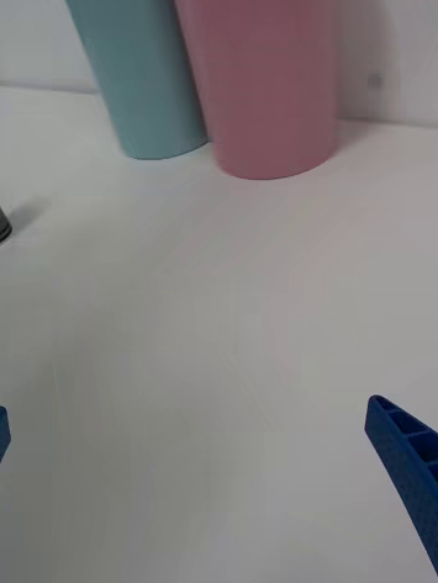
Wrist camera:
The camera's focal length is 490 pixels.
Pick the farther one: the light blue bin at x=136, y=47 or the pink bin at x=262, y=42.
The light blue bin, I'd say.
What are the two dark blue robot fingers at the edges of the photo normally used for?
Gripping
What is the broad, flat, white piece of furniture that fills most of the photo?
Table
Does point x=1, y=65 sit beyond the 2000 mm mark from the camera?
No.
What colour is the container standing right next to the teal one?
Pink
